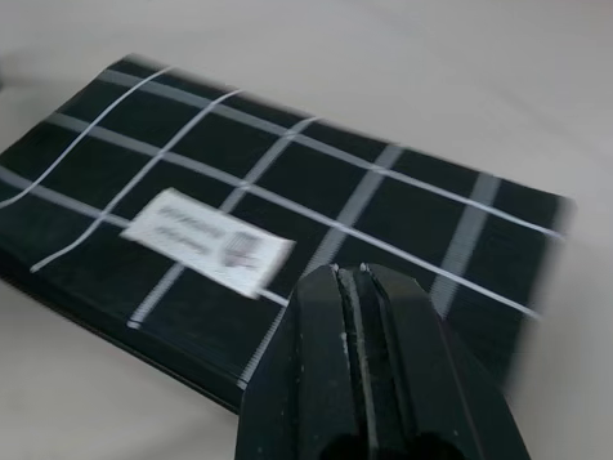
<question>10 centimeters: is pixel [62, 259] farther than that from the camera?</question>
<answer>yes</answer>
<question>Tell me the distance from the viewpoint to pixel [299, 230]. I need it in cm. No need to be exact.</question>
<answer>17 centimeters</answer>
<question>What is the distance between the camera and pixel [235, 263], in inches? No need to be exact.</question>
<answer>6 inches</answer>
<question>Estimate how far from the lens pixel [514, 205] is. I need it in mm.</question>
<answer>180 millimeters</answer>
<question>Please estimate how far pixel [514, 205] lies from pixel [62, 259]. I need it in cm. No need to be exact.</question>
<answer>15 centimeters</answer>
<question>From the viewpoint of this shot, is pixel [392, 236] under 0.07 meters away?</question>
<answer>no</answer>
